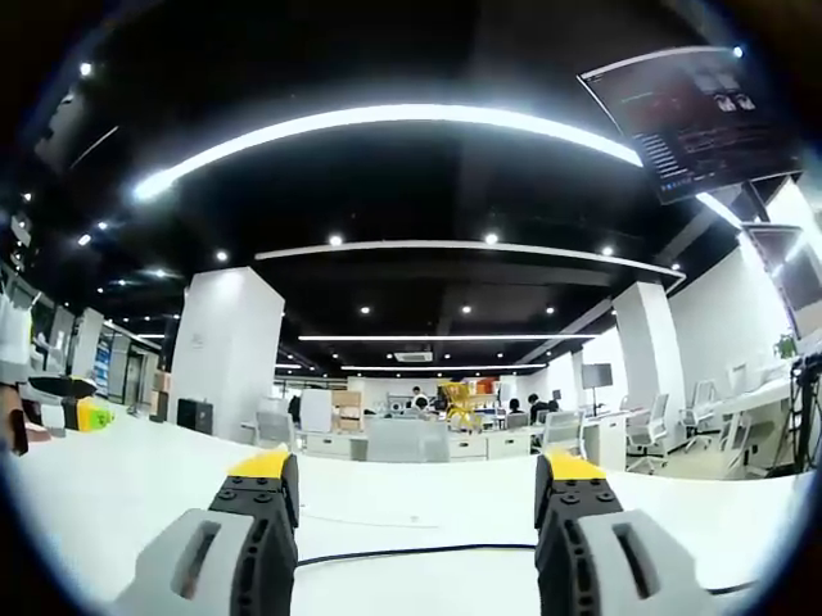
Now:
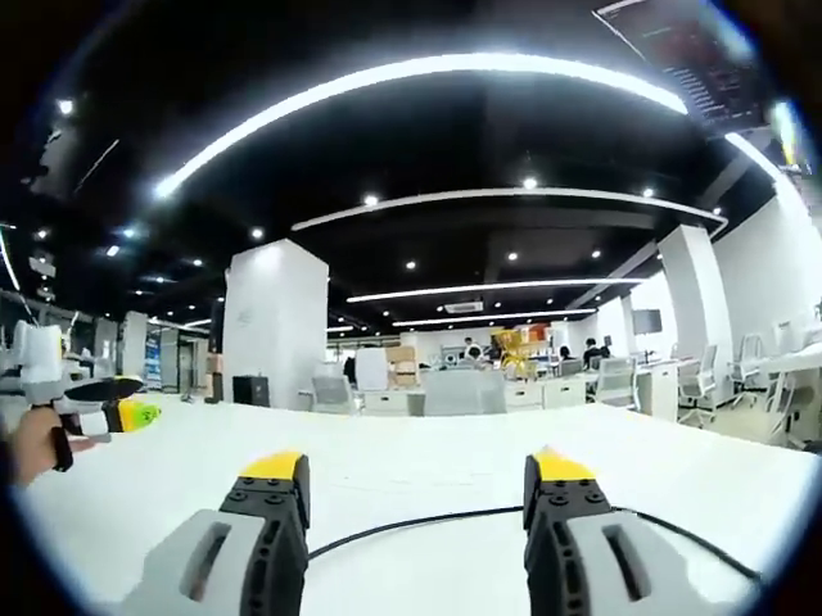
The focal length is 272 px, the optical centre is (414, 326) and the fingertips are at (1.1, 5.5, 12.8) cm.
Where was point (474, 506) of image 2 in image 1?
[436, 543]
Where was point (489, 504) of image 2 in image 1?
[453, 542]
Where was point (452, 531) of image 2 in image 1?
[419, 563]
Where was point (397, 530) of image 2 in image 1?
[365, 559]
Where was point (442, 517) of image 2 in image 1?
[407, 551]
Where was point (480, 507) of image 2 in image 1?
[444, 544]
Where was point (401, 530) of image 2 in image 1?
[369, 559]
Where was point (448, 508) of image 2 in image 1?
[410, 545]
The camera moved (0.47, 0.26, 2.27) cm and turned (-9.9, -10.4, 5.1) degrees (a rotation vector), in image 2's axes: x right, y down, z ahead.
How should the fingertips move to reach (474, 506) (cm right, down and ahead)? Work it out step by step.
Match in image 1: (436, 543)
Lens distortion: too large to triangulate
Depth ≈ 28.1 cm
Right of the camera ≈ 7.5 cm
Down from the camera ≈ 22.6 cm
From the fingertips = (right, down, depth) - fingertips = (7.5, 22.6, 28.1) - (1.1, 5.5, 12.8) = (6.4, 17.1, 15.3) cm
If I closed now, would that point be between the fingertips? no
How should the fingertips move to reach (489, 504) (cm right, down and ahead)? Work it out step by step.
Match in image 1: (453, 542)
Lens distortion: too large to triangulate
Depth ≈ 27.9 cm
Right of the camera ≈ 9.5 cm
Down from the camera ≈ 22.6 cm
From the fingertips = (right, down, depth) - fingertips = (9.5, 22.6, 27.9) - (1.1, 5.5, 12.8) = (8.4, 17.1, 15.1) cm
If I closed now, would that point be between the fingertips? no
